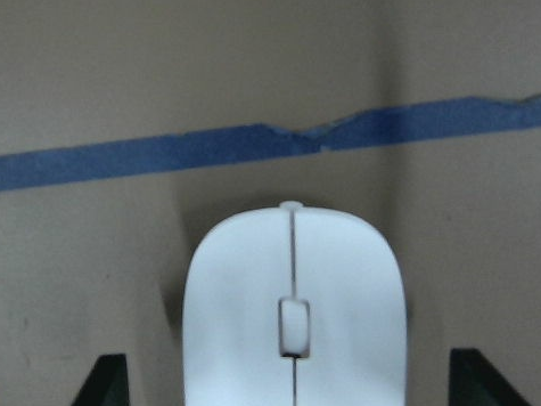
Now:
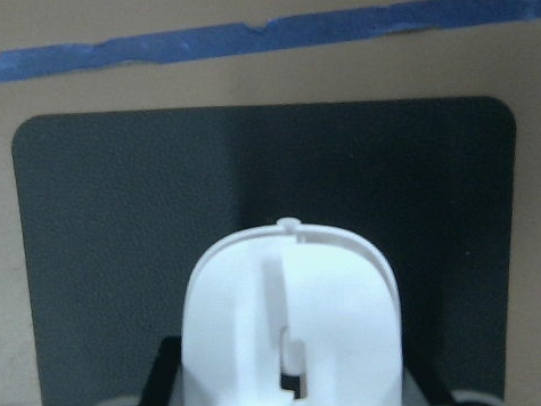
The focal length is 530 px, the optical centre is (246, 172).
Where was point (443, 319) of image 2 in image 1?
out of view
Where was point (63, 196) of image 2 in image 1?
out of view
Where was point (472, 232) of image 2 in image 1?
out of view
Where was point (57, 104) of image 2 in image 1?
out of view
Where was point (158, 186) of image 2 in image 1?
out of view
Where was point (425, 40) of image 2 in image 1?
out of view
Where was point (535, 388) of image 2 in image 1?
out of view
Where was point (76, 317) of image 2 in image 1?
out of view
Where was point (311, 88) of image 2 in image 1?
out of view
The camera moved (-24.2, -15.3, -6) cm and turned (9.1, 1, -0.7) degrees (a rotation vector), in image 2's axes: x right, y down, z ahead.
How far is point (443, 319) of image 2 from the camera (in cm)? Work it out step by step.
Match in image 1: out of view, so can't triangulate
Depth ≈ 18.1 cm
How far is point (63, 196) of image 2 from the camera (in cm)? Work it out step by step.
Match in image 1: out of view, so can't triangulate
Depth ≈ 17.7 cm
